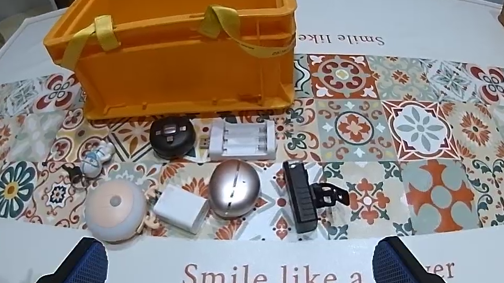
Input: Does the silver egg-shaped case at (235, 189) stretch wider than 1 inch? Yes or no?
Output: Yes.
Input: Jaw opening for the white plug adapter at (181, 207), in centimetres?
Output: Roughly 5.2 centimetres.
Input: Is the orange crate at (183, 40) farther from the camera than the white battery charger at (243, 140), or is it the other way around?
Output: The white battery charger.
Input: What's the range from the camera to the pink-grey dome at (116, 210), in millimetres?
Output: Roughly 306 millimetres.
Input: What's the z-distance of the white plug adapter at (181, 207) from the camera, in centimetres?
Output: Roughly 31.2 centimetres.
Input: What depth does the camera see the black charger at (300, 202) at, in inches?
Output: Roughly 11.7 inches.
